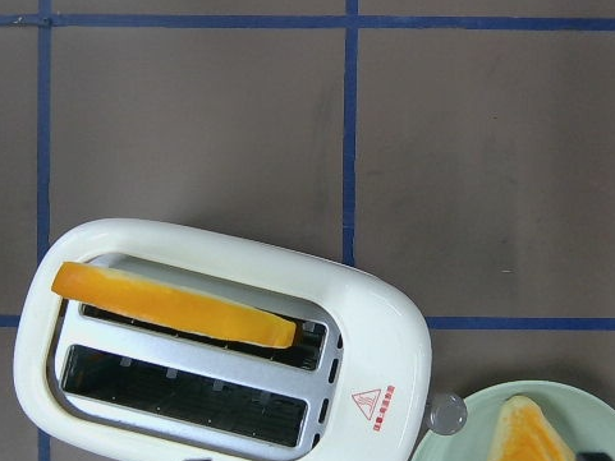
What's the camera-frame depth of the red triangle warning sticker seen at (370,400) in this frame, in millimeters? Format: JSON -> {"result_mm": 308}
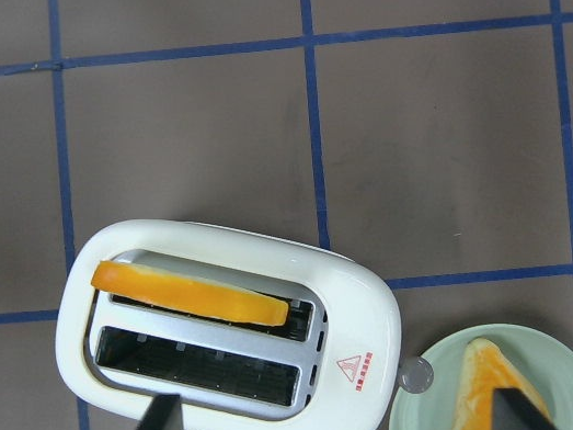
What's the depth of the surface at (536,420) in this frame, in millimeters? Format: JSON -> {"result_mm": 122}
